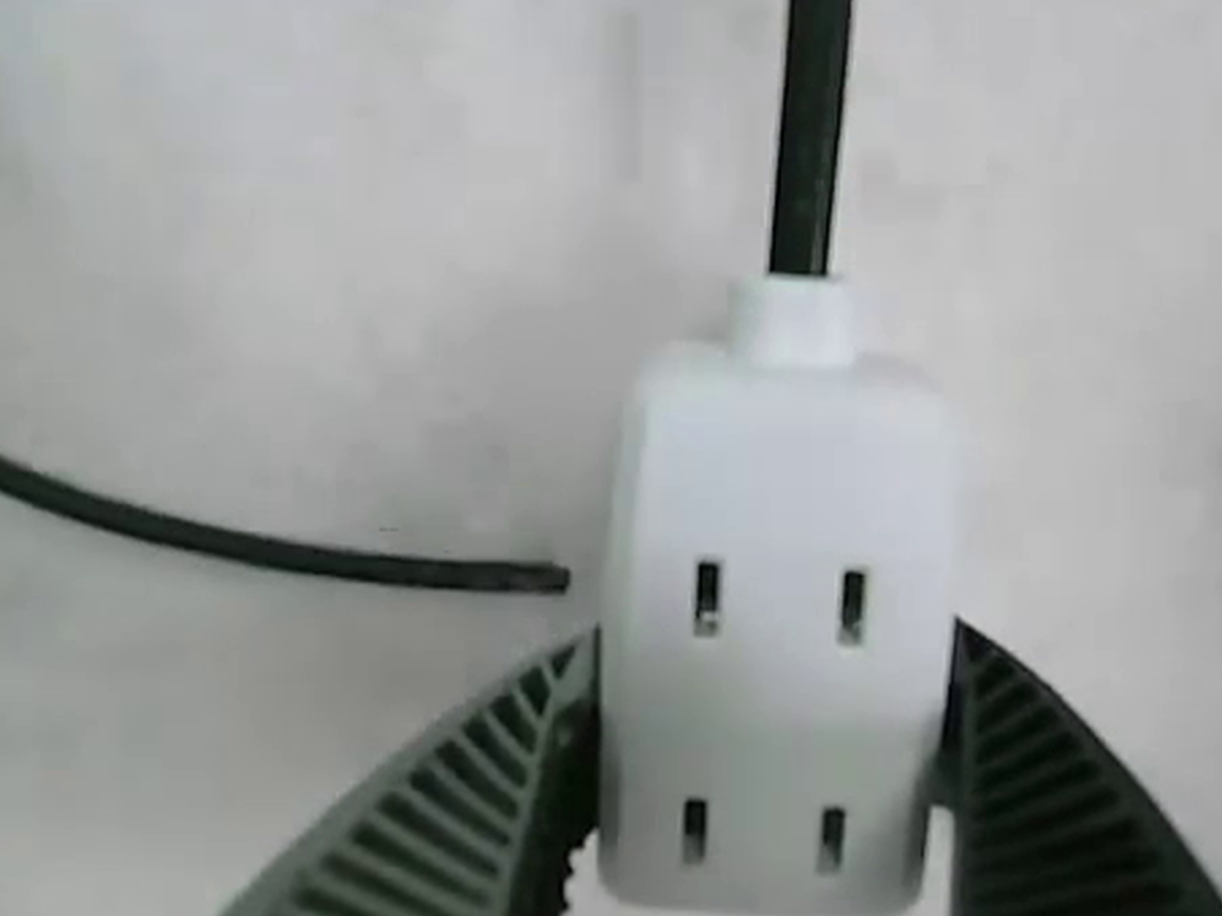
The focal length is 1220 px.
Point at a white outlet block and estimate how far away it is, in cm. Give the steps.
Position in the image: (776, 608)
Endpoints: (768, 915), (790, 278)
Size in pixels = √((790 - 768)² + (915 - 278)²) = 637 px
Actual size ≈ 5.6 cm
Distance = focal length · actual size / size in pixels = 1220 · 5.6 / 637 = 10.7 cm
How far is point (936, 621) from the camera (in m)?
0.103
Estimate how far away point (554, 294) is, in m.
0.133
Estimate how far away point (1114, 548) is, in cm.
14.2
